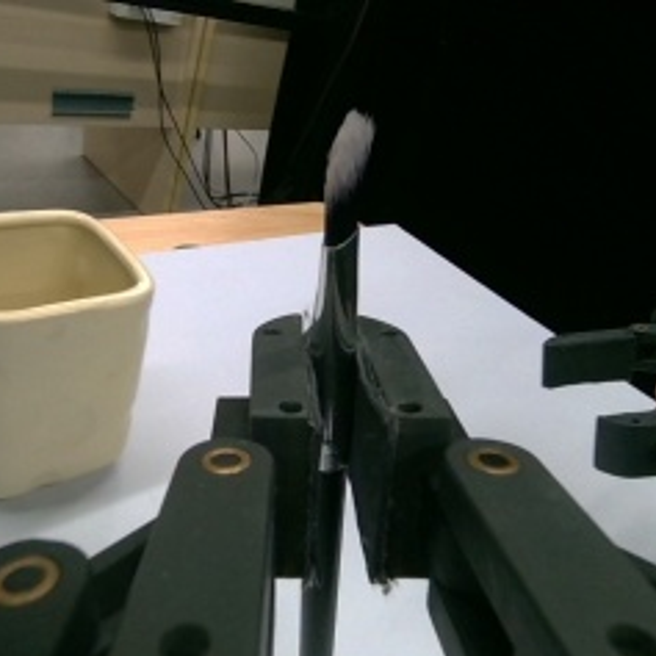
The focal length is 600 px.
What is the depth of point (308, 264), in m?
0.547
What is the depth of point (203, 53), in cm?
155.3
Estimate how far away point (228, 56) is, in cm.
160.5
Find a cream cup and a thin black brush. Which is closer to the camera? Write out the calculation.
Cream cup: at (34, 341), depth ≈ 22.5 cm
Thin black brush: at (336, 319), depth ≈ 8.9 cm
Depths: 8.9 < 22.5
Answer: thin black brush
